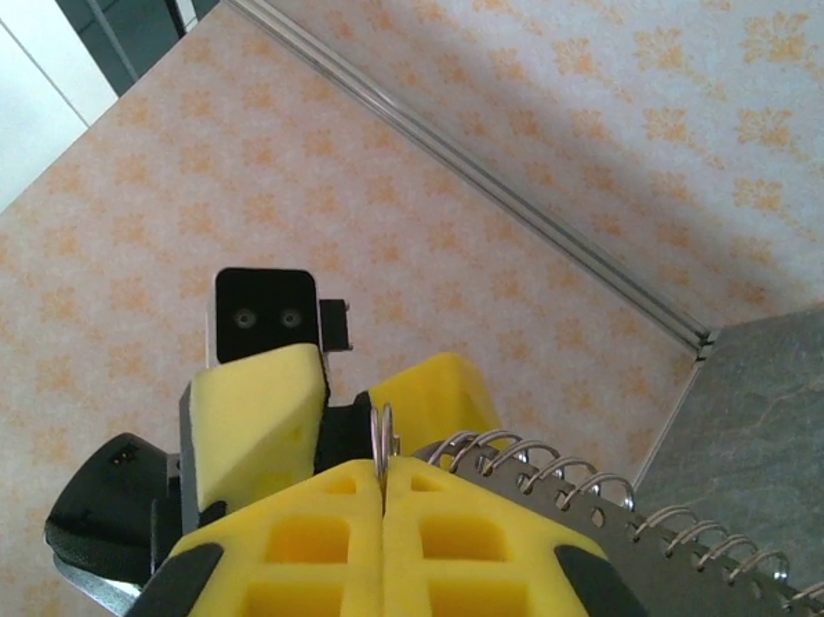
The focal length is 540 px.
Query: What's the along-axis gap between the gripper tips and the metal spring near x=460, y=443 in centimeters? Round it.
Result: ~4cm
